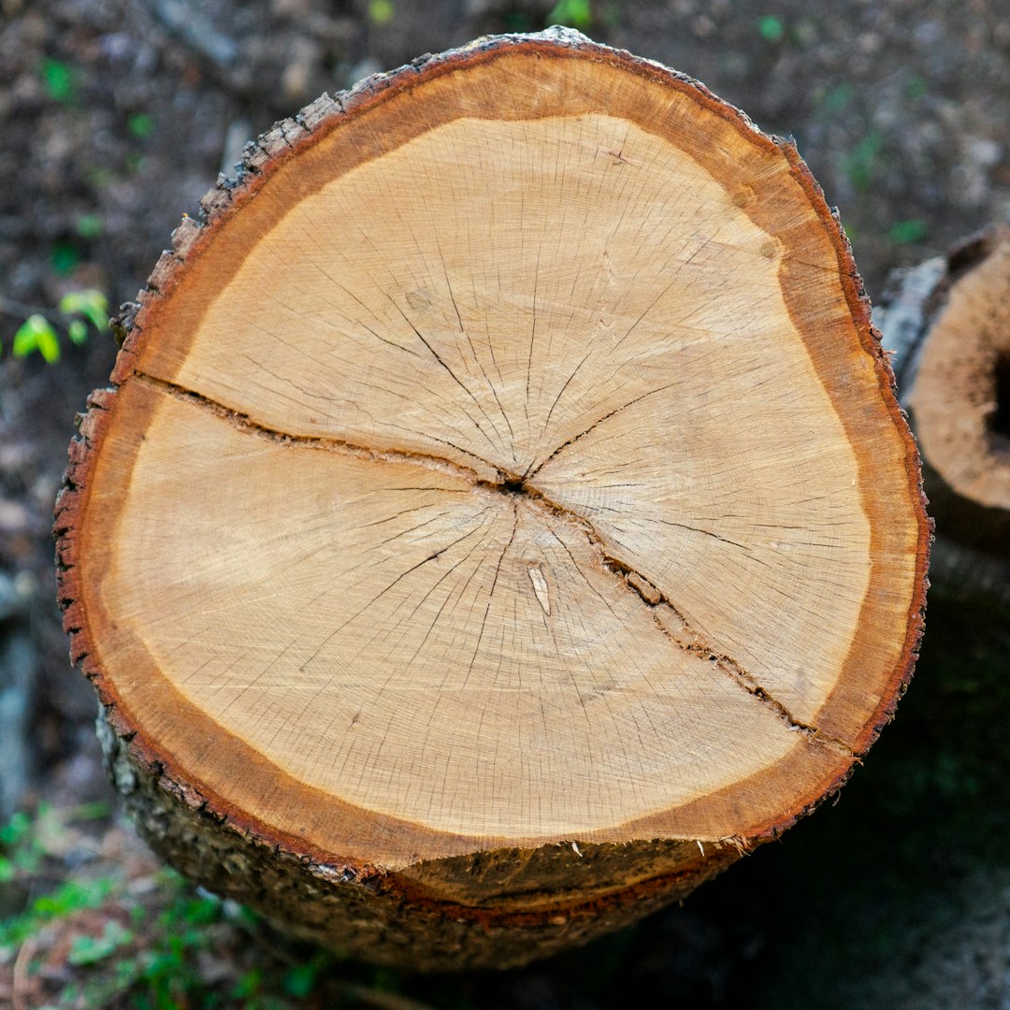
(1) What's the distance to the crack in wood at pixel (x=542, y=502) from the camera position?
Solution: It's roughly 0.608 meters from the lens.
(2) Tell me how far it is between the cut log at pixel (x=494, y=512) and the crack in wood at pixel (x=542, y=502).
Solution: The distance is about 0.021 meters.
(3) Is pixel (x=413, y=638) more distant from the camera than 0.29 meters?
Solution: Yes.
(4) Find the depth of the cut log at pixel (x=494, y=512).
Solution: The cut log at pixel (x=494, y=512) sits about 0.606 meters away.
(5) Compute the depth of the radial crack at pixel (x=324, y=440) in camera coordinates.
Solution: Roughly 0.607 meters from the viewpoint.
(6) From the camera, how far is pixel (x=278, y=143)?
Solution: Approximately 0.597 meters.
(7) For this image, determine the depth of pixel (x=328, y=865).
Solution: It's about 0.575 meters away.
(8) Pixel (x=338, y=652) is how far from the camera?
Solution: 0.594 meters from the camera.
